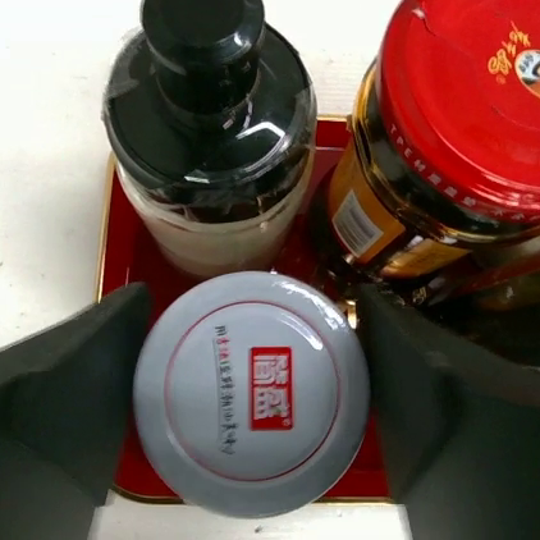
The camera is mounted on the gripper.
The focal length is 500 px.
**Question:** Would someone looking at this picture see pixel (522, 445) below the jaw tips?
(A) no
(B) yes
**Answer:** B

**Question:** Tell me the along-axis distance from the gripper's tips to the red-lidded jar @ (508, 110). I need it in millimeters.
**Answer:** 7 mm

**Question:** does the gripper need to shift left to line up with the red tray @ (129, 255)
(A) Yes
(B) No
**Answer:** A

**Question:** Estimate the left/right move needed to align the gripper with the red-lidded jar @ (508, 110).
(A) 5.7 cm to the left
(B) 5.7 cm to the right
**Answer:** B

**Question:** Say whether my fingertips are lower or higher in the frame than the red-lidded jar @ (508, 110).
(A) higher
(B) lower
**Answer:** B

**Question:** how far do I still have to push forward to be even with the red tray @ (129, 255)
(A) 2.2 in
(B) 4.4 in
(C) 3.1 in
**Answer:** A

